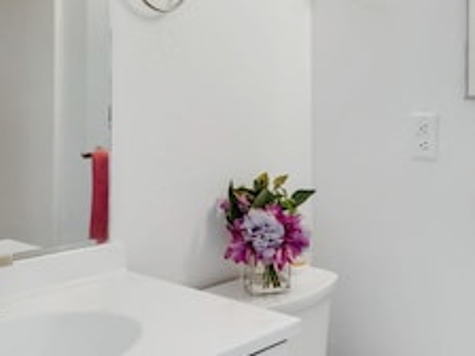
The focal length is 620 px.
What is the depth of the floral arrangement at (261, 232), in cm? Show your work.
Edges: (266, 172), (266, 293)
True span ~ 28.3 cm
Span in pixels = 293 - 172 = 121 px
Distance from the camera = focal length * true span / span in pixels = 620 * 28.3 / 121 = 145.0 cm
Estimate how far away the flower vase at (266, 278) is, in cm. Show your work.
Edges: (242, 281), (291, 279)
True span ~ 11.5 cm
Span in pixels = sqrt((291 - 242)**2 + (281 - 279)**2) = 49 px
Distance from the camera = focal length * true span / span in pixels = 620 * 11.5 / 49 = 145.5 cm
